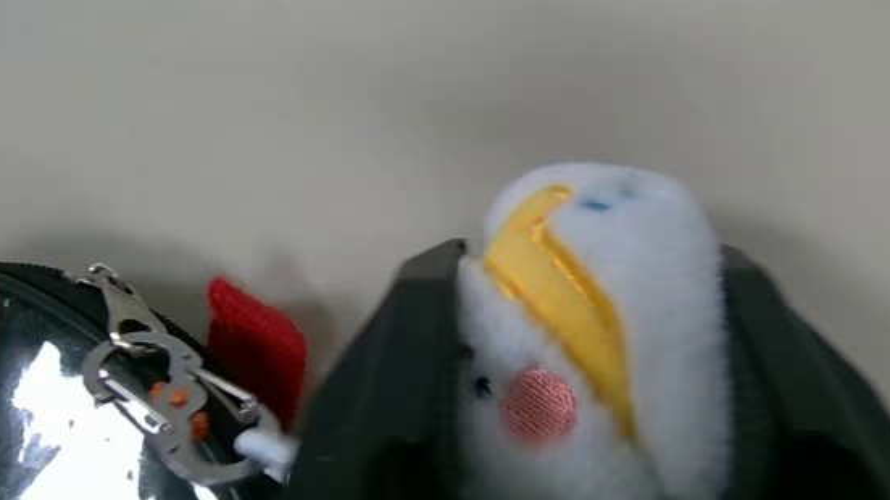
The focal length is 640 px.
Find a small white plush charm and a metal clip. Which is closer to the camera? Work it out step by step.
Small white plush charm: pixel (594, 413), depth: about 7.0 cm
Metal clip: pixel (163, 413), depth: about 10.5 cm
Depths: 7.0 < 10.5
Answer: small white plush charm
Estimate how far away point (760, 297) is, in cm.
7.4
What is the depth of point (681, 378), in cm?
7.0
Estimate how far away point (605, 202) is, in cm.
7.9
